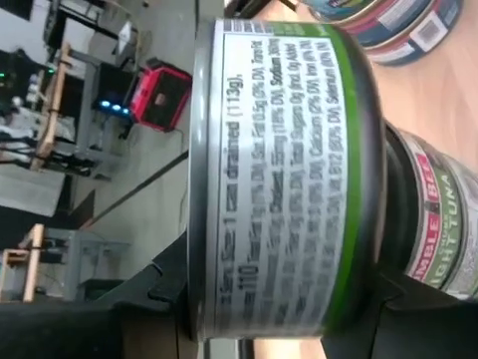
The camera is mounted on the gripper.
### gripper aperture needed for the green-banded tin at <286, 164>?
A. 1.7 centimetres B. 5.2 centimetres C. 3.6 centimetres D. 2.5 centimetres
C

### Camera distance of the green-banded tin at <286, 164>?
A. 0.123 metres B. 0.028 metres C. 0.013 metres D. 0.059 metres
D

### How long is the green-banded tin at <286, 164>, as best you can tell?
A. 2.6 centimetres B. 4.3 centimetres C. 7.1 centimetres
C

